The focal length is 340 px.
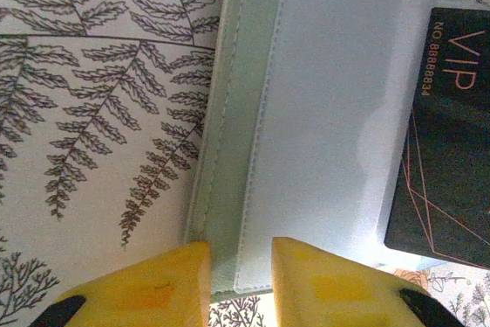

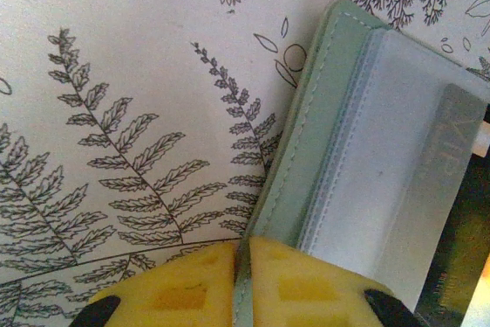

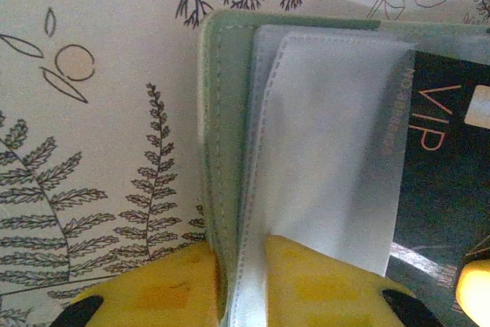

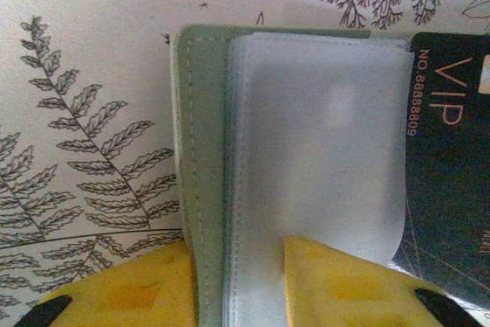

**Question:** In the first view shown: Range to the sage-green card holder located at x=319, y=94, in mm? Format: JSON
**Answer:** {"value_mm": 102}

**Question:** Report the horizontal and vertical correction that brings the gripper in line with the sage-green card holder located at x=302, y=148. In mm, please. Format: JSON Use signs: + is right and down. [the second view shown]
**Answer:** {"right_mm": 16, "down_mm": -28}

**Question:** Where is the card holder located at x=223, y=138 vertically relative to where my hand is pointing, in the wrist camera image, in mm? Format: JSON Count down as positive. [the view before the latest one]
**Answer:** {"down_mm": -34}

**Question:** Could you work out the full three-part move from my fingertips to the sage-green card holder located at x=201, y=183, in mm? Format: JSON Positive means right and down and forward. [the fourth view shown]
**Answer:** {"right_mm": -10, "down_mm": -23, "forward_mm": 2}

